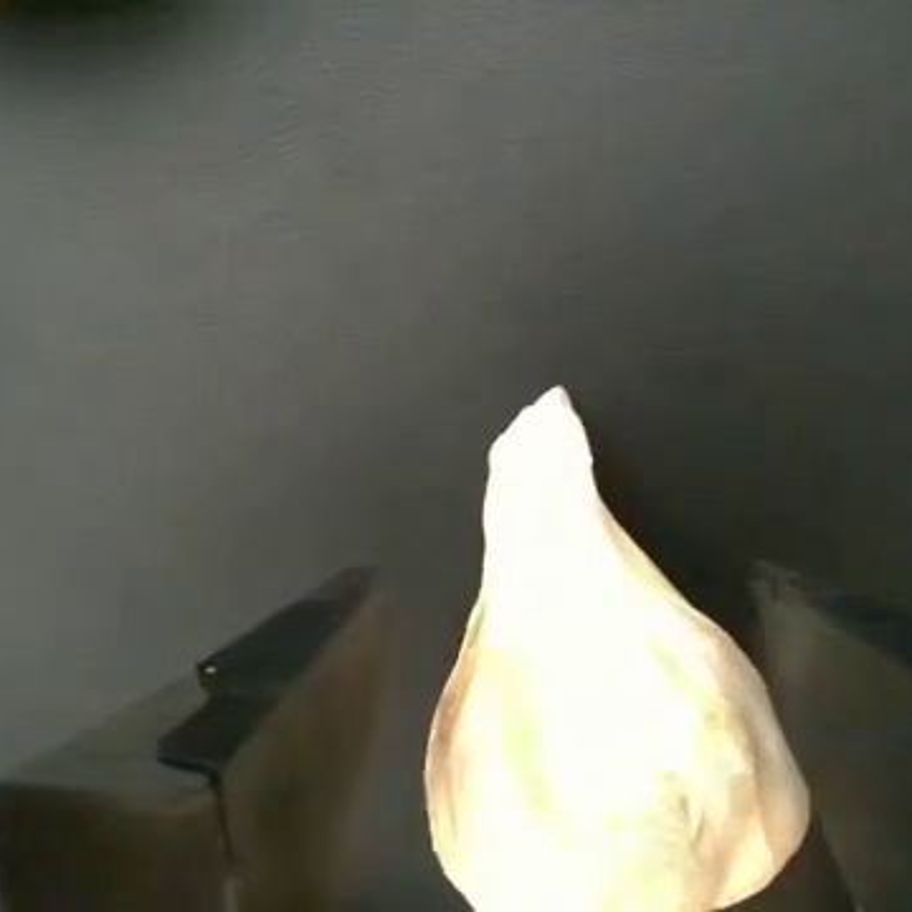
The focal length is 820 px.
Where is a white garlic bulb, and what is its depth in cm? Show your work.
Location: (614, 781)
Opposite edges: (426, 797), (698, 611)
Apparent size = √((698 - 426)² + (797 - 611)²) = 330 px
Actual size ≈ 4.1 cm
Distance from the camera = focal length · actual size / apparent size = 820 · 4.1 / 330 = 10.2 cm
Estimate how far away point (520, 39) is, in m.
0.108
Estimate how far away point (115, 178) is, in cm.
11.5
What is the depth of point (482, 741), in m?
0.100
